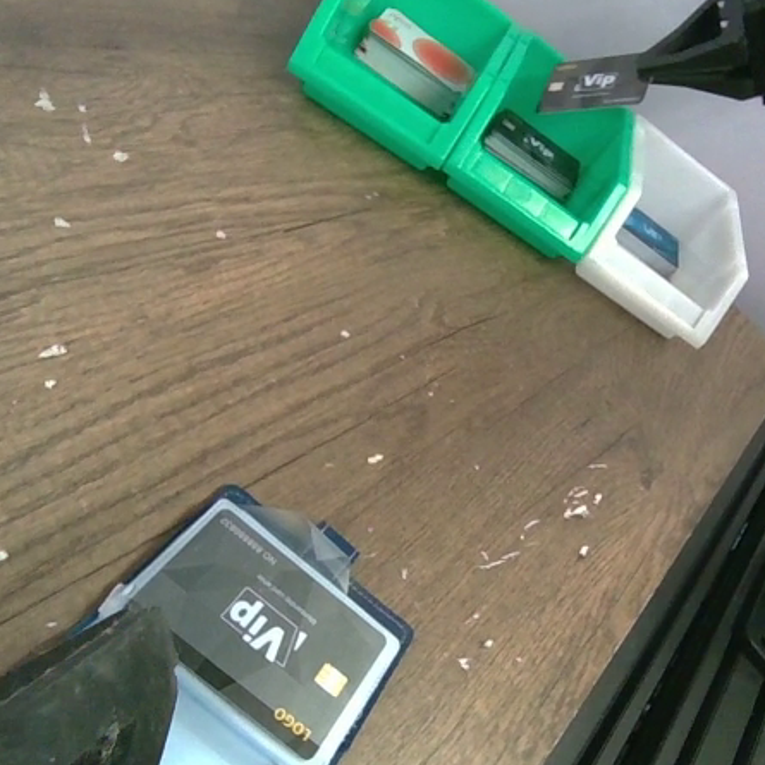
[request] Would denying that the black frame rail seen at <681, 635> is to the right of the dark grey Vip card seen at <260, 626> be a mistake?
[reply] yes
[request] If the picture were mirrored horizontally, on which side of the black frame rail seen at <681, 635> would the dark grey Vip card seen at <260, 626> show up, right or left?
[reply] right
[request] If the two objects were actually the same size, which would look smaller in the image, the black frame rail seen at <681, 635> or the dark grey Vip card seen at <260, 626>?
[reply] the black frame rail
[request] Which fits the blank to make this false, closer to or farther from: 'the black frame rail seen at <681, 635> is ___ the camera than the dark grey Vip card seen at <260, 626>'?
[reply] closer to
